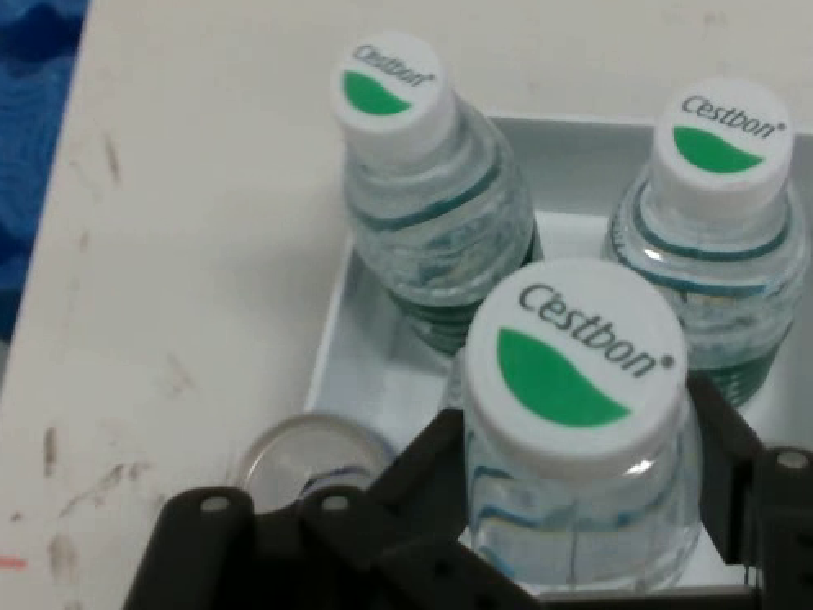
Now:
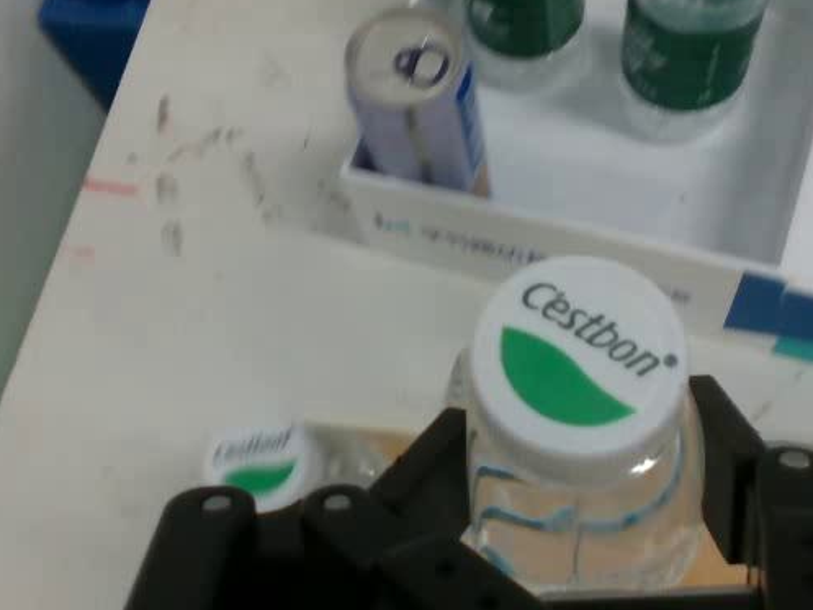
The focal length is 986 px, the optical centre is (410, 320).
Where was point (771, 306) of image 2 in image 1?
out of view
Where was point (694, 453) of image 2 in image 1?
moved
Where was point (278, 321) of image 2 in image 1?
out of view
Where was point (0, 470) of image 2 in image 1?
out of view
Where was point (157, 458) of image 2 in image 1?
out of view
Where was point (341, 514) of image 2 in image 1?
on the gripper
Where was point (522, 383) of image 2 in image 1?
moved
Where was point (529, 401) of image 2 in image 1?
moved
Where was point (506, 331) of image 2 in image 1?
moved
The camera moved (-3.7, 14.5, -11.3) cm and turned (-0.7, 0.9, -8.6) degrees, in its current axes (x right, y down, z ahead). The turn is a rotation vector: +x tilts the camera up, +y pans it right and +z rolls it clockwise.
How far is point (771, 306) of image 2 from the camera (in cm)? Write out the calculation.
Same point in image 1: out of view, so can't triangulate
Depth ≈ 41.9 cm
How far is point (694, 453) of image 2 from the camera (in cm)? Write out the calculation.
Same point in image 1: it moved, so can't triangulate
Depth ≈ 16.9 cm
